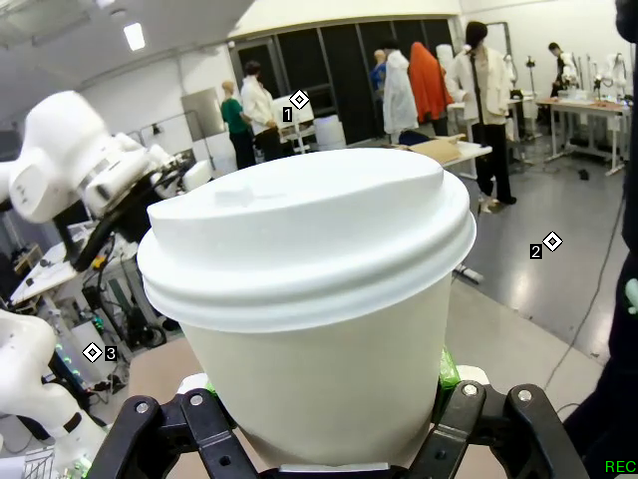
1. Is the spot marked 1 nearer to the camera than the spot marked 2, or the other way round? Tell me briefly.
The spot marked 2 is nearer the lens.
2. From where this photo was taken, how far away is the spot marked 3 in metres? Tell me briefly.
The depth is 2.00 m.
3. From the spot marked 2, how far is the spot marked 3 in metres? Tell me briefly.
That's roughly 3.33 m.
